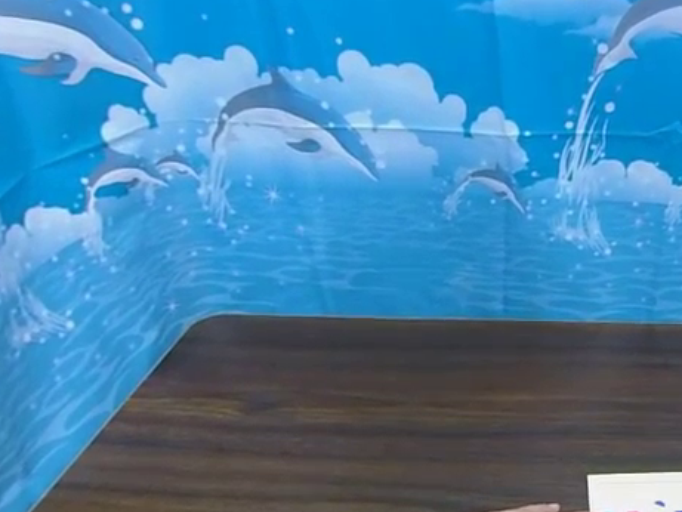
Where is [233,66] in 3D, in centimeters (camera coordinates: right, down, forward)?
(-9.0, -18.9, 68.1)

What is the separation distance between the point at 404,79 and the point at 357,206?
0.522 feet

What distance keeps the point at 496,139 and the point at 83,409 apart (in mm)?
457

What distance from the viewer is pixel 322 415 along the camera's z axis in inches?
26.77

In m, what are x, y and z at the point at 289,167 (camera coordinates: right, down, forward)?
(-0.045, -0.096, 0.723)

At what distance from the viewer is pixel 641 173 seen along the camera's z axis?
1.976 feet

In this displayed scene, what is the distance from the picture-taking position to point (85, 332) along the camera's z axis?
730 mm

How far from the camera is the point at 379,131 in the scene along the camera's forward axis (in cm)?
66.7

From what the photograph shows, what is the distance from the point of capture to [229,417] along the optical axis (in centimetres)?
71.0

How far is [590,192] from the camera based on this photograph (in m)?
0.63

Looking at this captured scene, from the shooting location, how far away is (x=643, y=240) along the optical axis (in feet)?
2.12

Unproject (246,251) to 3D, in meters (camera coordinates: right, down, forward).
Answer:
(-0.093, -0.006, 0.805)

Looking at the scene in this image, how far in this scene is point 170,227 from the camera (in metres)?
0.79

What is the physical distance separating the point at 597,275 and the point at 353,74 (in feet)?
1.05

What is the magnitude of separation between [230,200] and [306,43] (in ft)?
0.69

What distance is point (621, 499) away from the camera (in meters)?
0.52
